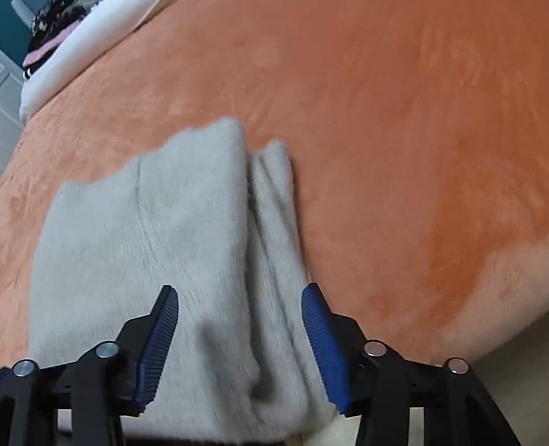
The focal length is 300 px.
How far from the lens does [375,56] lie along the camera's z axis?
0.28m

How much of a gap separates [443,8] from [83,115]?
69.8 cm

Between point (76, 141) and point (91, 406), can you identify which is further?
point (76, 141)

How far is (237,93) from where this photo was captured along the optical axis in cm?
33.0

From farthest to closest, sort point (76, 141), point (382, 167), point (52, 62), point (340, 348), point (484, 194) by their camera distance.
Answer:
point (52, 62) → point (76, 141) → point (382, 167) → point (484, 194) → point (340, 348)

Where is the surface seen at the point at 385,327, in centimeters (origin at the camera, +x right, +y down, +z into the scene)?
(6.8, 6.2, 16.3)

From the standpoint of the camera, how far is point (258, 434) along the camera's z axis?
13.9 cm

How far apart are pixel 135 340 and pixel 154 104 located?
413mm

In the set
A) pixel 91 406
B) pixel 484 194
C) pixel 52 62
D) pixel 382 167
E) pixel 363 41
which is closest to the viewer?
pixel 91 406

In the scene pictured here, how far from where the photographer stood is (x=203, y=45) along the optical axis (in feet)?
1.48

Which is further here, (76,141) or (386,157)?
(76,141)

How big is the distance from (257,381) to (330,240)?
10.4 centimetres

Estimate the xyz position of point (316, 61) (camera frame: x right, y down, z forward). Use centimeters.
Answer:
(5.3, -18.5, 30.6)

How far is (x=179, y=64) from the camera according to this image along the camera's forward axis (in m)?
0.44

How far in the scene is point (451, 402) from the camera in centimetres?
5.4

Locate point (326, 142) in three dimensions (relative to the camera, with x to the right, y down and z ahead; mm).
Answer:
(45, -68, 246)

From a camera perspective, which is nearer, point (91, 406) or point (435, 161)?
point (91, 406)

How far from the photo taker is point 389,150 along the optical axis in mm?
220

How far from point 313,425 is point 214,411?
2.28 inches

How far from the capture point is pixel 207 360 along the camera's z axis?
0.501 ft

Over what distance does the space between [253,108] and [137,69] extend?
1.306 ft

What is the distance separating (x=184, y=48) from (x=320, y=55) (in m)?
0.31

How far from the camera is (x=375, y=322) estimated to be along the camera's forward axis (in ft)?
0.55
